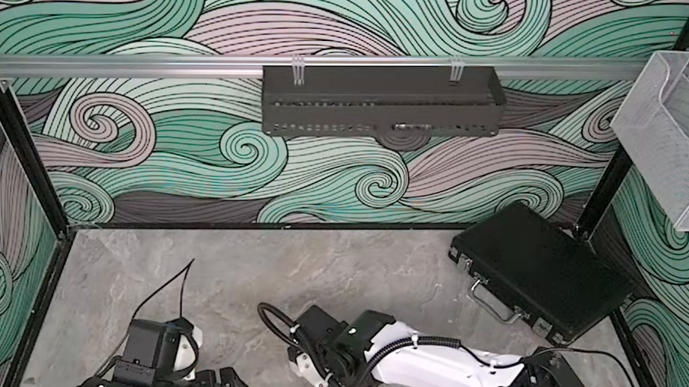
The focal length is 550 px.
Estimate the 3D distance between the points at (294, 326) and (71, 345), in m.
0.514
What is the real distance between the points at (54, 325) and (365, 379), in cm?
68.9
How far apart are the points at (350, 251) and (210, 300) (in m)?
0.321
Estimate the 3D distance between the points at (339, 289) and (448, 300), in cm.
21.9
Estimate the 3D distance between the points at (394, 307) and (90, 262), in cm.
64.8
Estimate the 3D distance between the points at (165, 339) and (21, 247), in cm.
62.5
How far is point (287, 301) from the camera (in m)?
1.113
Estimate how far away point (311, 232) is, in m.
1.239
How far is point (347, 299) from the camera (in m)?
1.105
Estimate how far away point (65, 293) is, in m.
1.127
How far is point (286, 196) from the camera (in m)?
1.219
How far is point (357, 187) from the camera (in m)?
1.216
